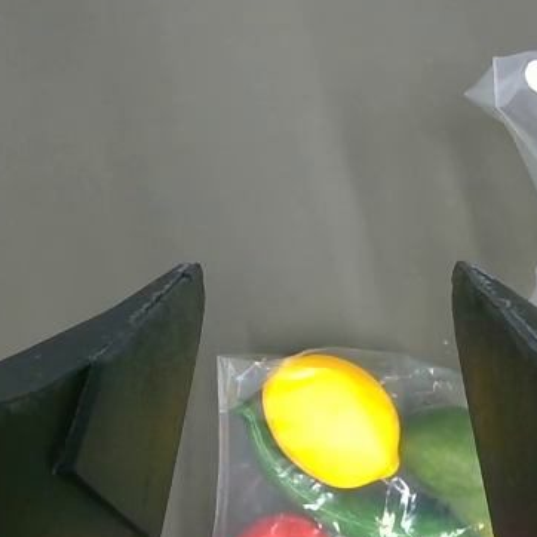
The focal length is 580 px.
Starting from the centre of the picture, which direction leads away from the dark green cucumber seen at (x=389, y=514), right or left? left
If the dark green cucumber were slid sideways to the farther side edge of the photo, which edge would it reach, right or left? left
